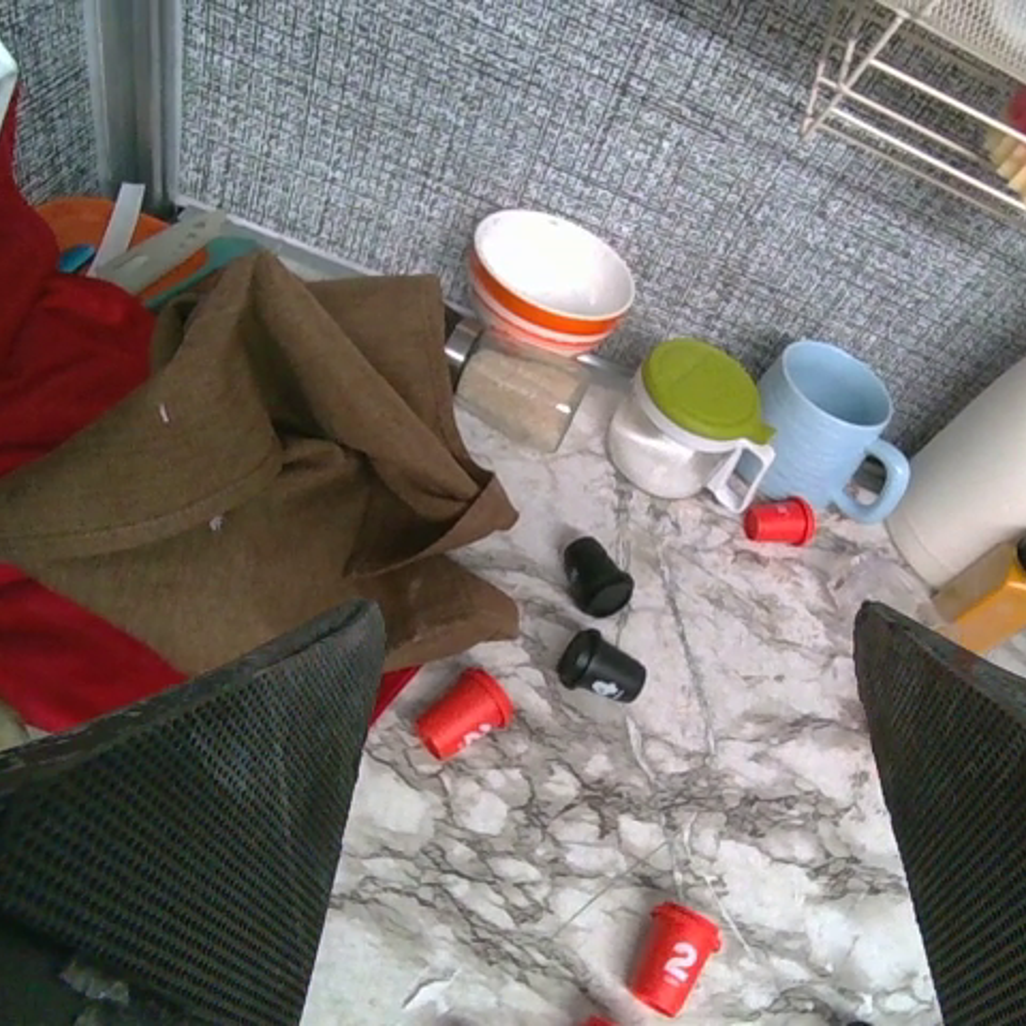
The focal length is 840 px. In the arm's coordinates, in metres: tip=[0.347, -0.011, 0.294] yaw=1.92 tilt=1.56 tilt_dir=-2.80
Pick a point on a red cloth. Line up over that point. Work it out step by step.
Red cloth: pixel (41, 347)
Spot straight below the gripper: (350, 948)
Gap right in the picture: about -0.219 m
Gap up in the picture: about 0.266 m
Picture right, in the arm's axes = (cos(yaw), sin(yaw)) = (cos(1.92), sin(1.92)) = (-0.342, 0.940)
Picture up, in the arm's axes = (-sin(yaw), cos(yaw)) = (-0.940, -0.342)
Move = gap right * picture right + gap up * picture up = -0.219 * (-0.342, 0.940) + 0.266 * (-0.940, -0.342) = (-0.175, -0.297) m
Target = tip + move = (0.347, -0.011) + (-0.175, -0.297) = (0.172, -0.308) m
Distance to move = sqrt((-0.175)^2 + (-0.297)^2) = 0.345 m
Already lined up (within 0.02 m)? 0.345 >= 0.02, so no
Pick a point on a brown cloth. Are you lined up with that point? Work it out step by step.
Brown cloth: pixel (285, 475)
Spot straight below the gripper: (350, 948)
Gap right in the picture: about -0.078 m
Gap up in the picture: about 0.185 m
Picture right, in the arm's axes = (cos(yaw), sin(yaw)) = (cos(1.92), sin(1.92)) = (-0.342, 0.940)
Picture up, in the arm's axes = (-sin(yaw), cos(yaw)) = (-0.940, -0.342)
Move = gap right * picture right + gap up * picture up = -0.078 * (-0.342, 0.940) + 0.185 * (-0.940, -0.342) = (-0.147, -0.137) m
Target = tip + move = (0.347, -0.011) + (-0.147, -0.137) = (0.200, -0.148) m
Distance to move = sqrt((-0.147)^2 + (-0.137)^2) = 0.201 m
Lined up (within 0.02 m)? 0.201 >= 0.02, so no
